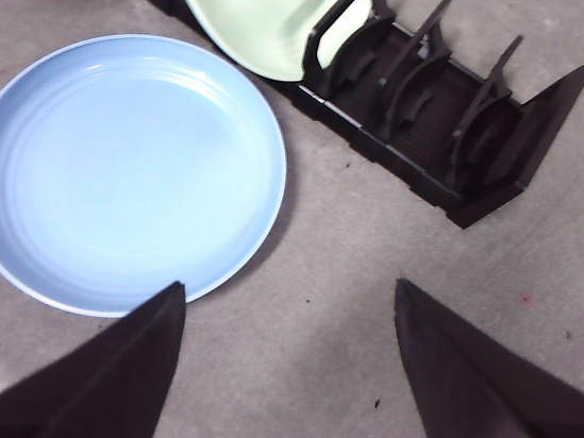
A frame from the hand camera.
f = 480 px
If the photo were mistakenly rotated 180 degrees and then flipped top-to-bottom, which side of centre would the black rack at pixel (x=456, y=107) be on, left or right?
left
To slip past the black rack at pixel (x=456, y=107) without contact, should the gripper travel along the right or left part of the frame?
left
